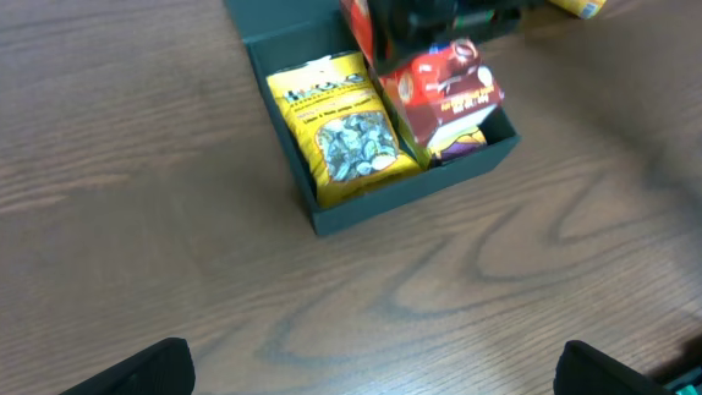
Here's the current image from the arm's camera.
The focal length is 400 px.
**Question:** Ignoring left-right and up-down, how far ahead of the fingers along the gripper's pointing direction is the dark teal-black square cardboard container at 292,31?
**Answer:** The dark teal-black square cardboard container at 292,31 is 34.5 cm ahead.

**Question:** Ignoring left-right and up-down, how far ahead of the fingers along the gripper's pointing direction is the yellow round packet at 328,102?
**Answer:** The yellow round packet at 328,102 is 34.6 cm ahead.

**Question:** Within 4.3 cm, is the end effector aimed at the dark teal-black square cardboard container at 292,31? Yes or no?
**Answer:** No.

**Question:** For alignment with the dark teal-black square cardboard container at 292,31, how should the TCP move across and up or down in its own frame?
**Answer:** Aligning the claw with the dark teal-black square cardboard container at 292,31 in the gripper's frame takes 7.5 cm to the left and 6.9 cm up.

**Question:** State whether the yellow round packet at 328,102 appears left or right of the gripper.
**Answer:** My answer: left.

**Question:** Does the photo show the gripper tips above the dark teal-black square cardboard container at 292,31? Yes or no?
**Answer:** No.

